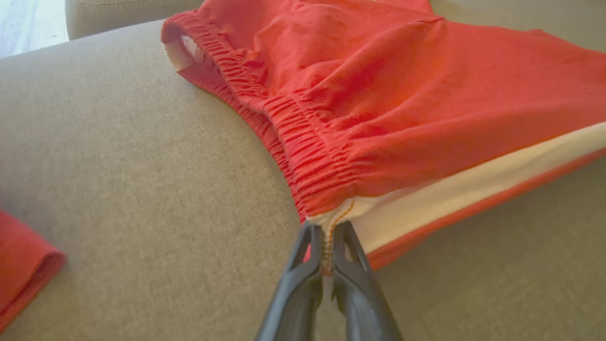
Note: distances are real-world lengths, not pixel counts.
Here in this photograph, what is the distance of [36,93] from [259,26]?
0.533 ft

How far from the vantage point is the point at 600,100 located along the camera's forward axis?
0.176 metres

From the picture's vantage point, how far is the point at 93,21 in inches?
17.41

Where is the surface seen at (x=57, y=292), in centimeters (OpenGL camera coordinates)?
(-10.3, -5.1, -12.1)

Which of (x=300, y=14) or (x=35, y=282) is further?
(x=300, y=14)

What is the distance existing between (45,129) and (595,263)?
0.326 metres

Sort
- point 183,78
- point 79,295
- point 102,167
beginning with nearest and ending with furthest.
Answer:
point 79,295, point 102,167, point 183,78

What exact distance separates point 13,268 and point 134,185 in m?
0.058

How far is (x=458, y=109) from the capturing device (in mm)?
169

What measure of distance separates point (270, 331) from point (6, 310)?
0.126 meters

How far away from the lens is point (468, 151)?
0.440ft

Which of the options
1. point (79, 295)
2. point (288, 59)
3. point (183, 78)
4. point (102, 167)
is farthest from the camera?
point (183, 78)

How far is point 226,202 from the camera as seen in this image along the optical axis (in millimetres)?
149

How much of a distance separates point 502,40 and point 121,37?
1.061 ft

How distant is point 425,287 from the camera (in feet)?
0.407

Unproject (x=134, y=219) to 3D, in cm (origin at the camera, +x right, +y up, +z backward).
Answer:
(-8.1, -2.4, -14.3)

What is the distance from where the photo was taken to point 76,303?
118mm

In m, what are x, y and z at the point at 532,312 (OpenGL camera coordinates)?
(0.108, -0.066, -0.119)

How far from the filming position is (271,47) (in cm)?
21.0

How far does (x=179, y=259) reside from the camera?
5.12 inches

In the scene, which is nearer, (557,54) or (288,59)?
(288,59)

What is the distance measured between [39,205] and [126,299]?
0.240 ft

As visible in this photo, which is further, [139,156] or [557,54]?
[557,54]
